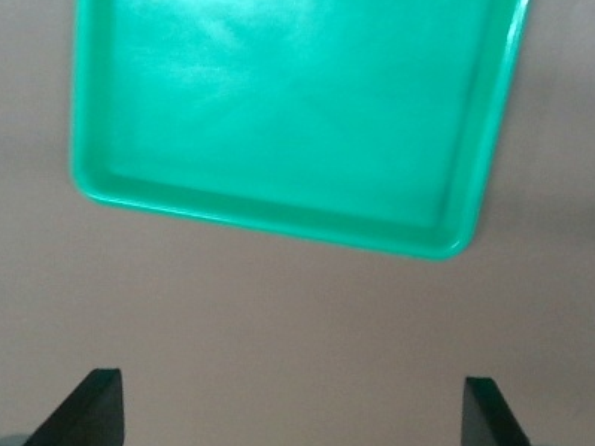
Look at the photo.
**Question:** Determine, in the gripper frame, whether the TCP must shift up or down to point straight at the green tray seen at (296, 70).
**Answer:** up

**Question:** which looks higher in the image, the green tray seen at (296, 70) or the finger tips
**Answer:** the green tray seen at (296, 70)

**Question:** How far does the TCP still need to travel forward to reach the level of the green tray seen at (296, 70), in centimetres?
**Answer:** 31.7 centimetres

